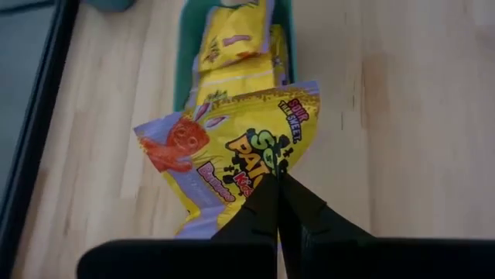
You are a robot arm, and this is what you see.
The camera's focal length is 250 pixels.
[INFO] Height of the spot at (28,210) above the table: 0.0 centimeters
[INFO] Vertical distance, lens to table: 23.4 centimeters
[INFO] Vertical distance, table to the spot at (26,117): 1.9 centimeters
